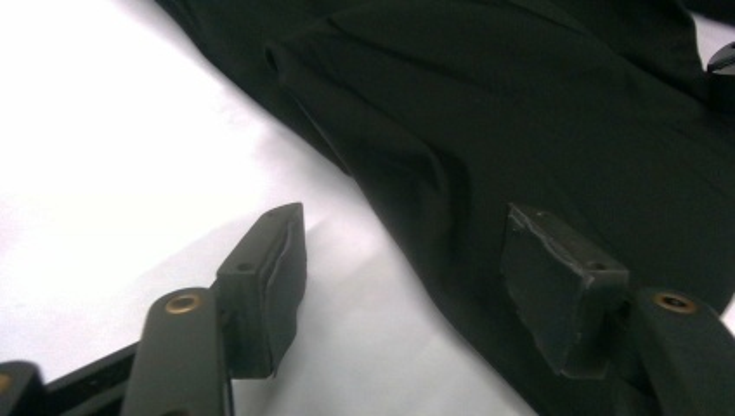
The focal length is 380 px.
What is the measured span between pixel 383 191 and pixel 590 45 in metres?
0.136

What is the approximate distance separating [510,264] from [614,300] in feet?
0.088

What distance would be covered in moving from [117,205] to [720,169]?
0.230 metres

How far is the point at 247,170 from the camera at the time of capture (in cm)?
11.9

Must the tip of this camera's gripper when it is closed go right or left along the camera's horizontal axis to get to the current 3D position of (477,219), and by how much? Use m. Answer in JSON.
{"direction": "right", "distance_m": 0.024}

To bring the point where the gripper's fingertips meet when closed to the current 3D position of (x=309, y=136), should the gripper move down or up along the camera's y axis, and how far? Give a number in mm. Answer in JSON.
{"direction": "up", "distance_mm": 30}

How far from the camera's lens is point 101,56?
0.129m

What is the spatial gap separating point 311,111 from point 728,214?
16.4 cm

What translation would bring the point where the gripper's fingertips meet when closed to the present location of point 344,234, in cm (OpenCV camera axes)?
(-1.7, 0.1, 0.2)

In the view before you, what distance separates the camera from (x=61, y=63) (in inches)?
4.93

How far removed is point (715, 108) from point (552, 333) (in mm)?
176

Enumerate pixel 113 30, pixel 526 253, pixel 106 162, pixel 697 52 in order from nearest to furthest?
pixel 526 253
pixel 106 162
pixel 113 30
pixel 697 52

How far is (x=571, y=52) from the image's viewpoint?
0.169 m

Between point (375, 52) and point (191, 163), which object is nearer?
point (191, 163)

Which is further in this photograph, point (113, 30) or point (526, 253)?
point (113, 30)

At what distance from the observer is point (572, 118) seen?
0.522 ft

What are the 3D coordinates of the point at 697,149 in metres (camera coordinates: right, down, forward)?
(0.145, -0.026, 0.164)

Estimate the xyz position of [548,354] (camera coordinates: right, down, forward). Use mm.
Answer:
(35, 29, 73)

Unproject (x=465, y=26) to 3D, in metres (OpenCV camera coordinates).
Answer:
(0.043, -0.079, 0.163)

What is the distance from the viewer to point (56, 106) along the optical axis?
0.117 metres

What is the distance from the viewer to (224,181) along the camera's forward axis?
0.116m

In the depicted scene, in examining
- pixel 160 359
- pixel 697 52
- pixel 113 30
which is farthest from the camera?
pixel 697 52

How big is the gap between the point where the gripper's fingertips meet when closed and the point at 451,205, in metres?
0.018

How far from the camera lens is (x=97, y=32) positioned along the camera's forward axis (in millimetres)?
134

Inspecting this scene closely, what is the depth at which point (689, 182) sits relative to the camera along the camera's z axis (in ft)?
0.498

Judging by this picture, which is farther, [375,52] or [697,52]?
[697,52]

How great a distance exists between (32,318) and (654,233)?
0.626ft
